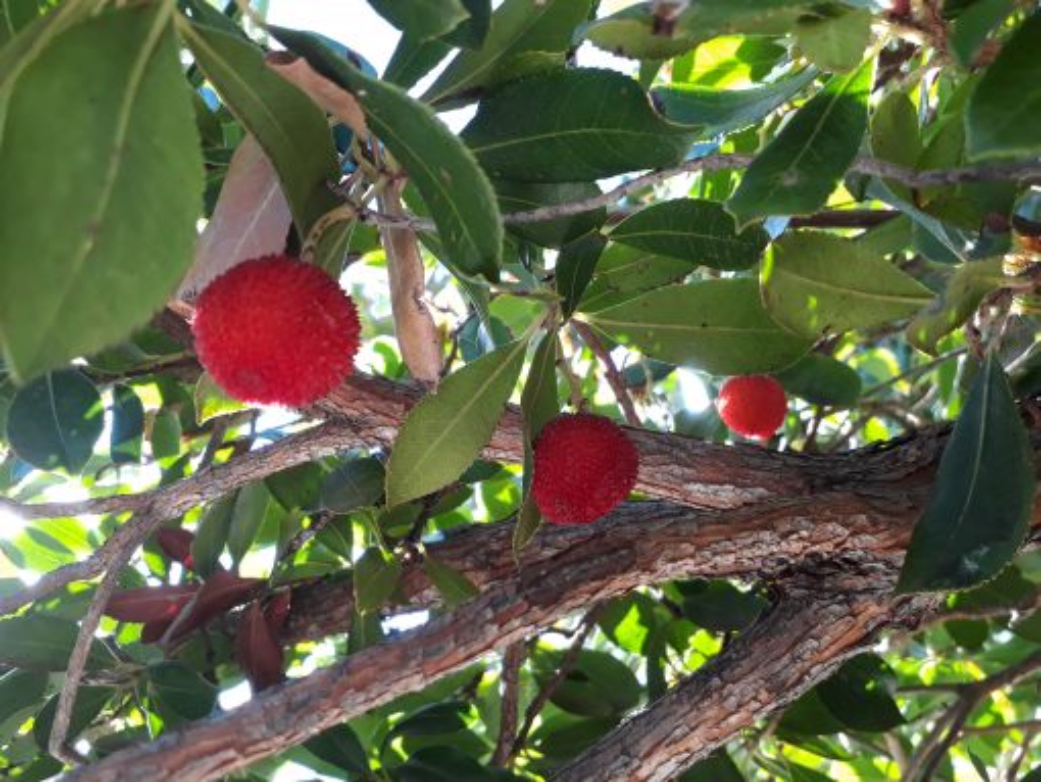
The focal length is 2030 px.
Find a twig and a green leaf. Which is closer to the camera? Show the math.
Twig: pixel (88, 633), depth ≈ 41.8 cm
Green leaf: pixel (421, 160), depth ≈ 33.1 cm
Depths: 33.1 < 41.8
Answer: green leaf
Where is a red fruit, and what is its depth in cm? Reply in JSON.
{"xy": [276, 331], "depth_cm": 33.5}
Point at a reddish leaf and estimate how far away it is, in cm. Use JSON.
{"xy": [217, 599], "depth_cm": 50.5}
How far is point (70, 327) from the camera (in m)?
0.284
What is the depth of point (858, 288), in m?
0.396
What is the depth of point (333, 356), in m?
0.345
